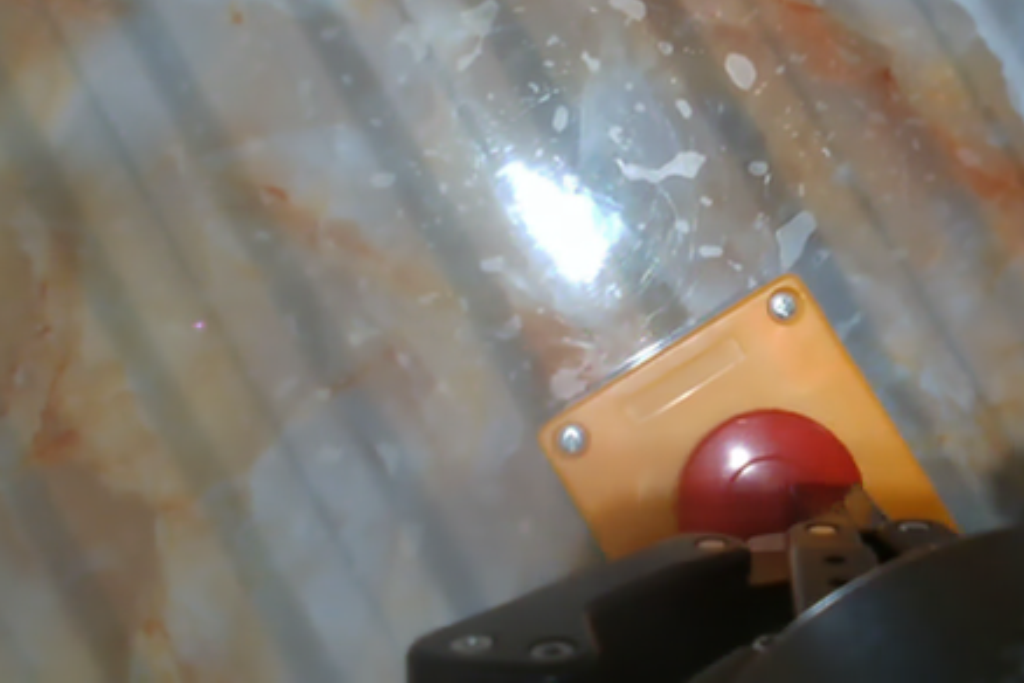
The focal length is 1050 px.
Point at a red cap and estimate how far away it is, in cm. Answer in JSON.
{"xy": [770, 468], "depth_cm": 20.6}
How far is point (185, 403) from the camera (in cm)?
30.0
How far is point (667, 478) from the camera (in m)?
0.24
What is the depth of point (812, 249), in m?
0.31
